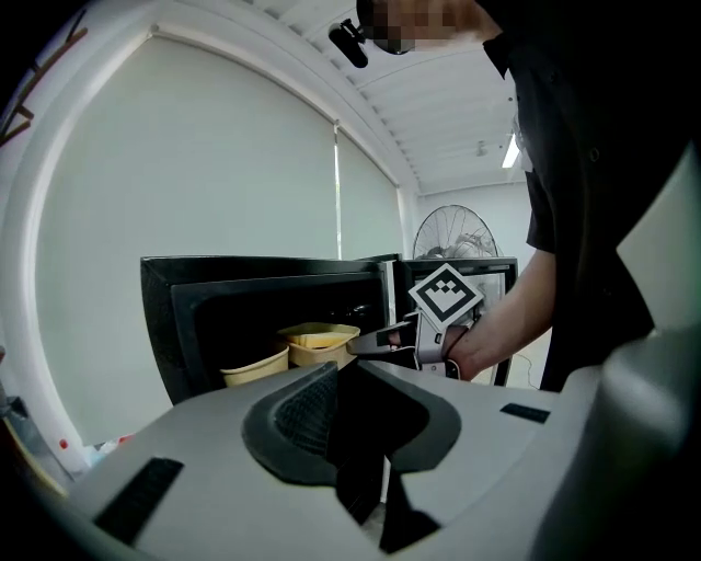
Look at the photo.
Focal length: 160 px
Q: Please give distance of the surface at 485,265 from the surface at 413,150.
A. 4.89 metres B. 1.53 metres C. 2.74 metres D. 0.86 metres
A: C. 2.74 metres
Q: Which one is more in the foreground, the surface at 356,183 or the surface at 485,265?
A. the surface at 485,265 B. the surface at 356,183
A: A. the surface at 485,265
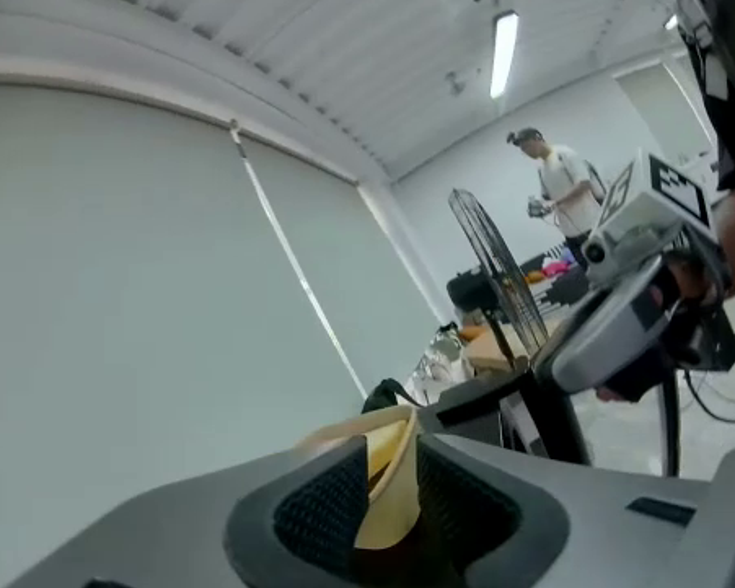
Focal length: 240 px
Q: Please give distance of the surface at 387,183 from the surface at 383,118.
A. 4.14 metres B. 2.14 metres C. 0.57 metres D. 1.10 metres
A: D. 1.10 metres
